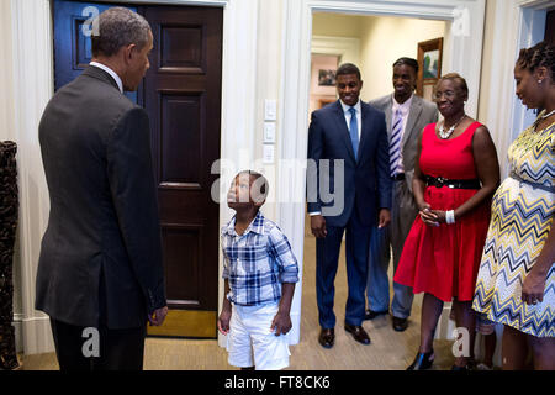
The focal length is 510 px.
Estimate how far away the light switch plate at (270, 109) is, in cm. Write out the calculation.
Endpoints: (270, 99), (270, 120)
Physical size ≈ 12.2 cm
Size in pixels = 120 − 99 = 21 px
Distance from the camera = focal length × physical size / size in pixels = 510 × 12.2 / 21 = 296.3 cm
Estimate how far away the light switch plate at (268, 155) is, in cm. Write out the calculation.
Endpoints: (268, 144), (268, 163)
Physical size ≈ 10.9 cm
Size in pixels = 163 − 144 = 19 px
Distance from the camera = focal length × physical size / size in pixels = 510 × 10.9 / 19 = 292.6 cm
